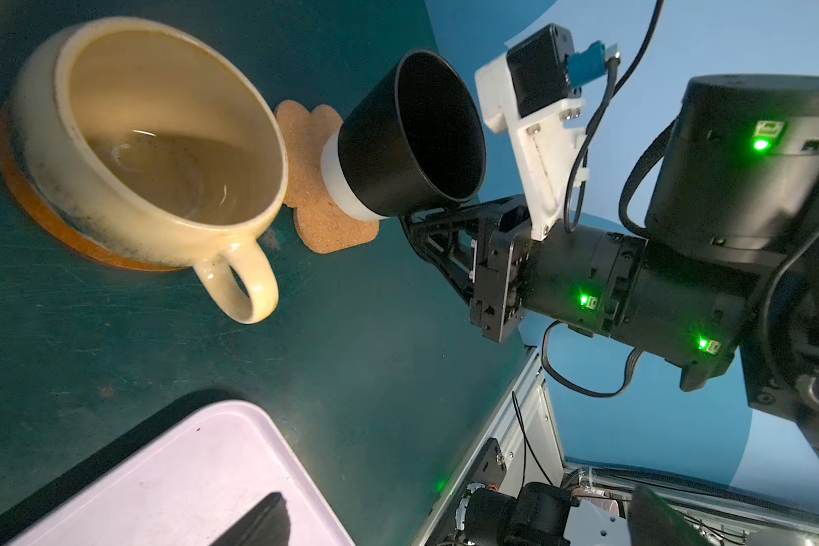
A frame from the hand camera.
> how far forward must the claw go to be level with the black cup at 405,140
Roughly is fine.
0.17 metres.
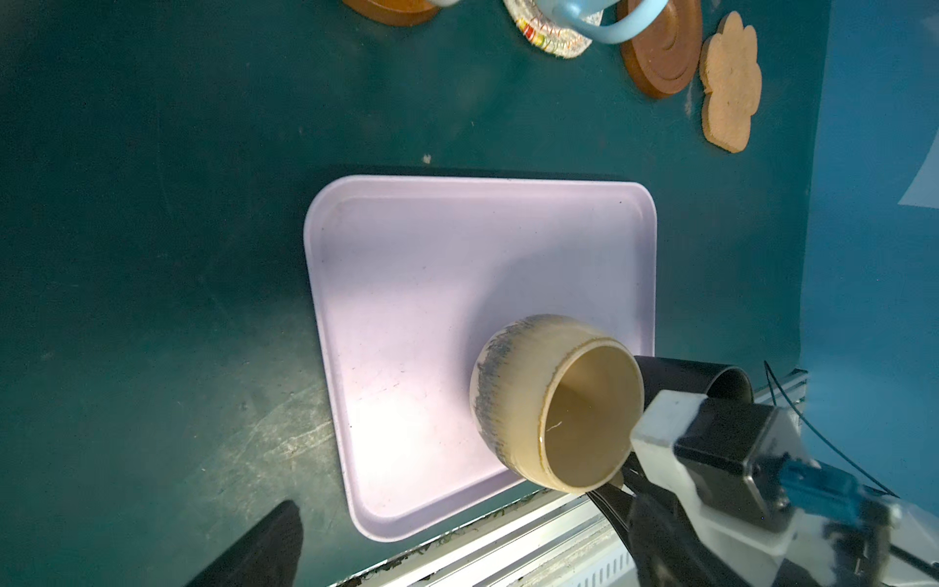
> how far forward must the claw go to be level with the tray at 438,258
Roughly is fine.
0.16 metres.
